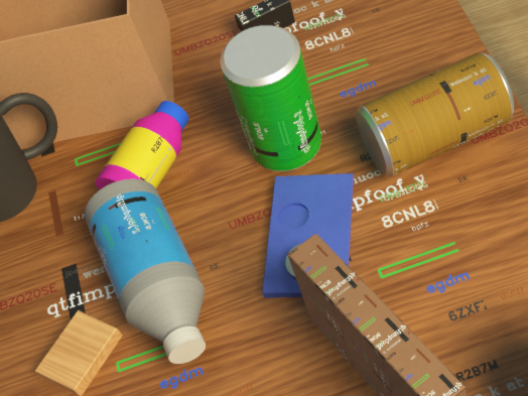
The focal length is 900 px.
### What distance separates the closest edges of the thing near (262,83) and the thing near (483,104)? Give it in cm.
3.6

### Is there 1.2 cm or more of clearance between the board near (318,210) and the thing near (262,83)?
Nope.

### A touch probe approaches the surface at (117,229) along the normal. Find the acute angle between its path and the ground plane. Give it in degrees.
75

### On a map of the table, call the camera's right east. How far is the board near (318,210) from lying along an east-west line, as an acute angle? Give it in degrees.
84

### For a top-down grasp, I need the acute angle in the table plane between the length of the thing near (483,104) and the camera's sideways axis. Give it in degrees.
22

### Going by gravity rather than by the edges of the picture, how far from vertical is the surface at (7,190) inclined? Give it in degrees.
4

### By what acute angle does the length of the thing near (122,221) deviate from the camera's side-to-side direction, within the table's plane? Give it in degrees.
66

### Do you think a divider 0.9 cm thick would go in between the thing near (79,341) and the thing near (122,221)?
Yep.

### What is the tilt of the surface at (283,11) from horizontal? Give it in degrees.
89

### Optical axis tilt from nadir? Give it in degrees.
37

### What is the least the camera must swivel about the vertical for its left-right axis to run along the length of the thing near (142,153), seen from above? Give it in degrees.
63

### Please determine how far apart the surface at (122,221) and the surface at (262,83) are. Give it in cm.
15.8

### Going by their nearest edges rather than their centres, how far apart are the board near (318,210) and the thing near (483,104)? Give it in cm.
2.2

